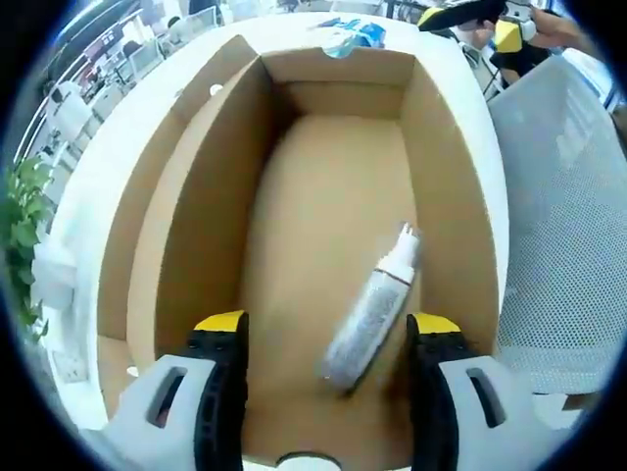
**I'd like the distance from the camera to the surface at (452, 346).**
0.066 metres.

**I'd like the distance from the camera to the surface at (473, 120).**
0.219 metres.

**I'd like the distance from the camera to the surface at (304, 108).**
0.211 metres.

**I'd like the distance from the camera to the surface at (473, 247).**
0.086 metres.

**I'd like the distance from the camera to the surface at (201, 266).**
0.112 metres.

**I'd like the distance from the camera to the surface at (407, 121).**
0.185 metres.

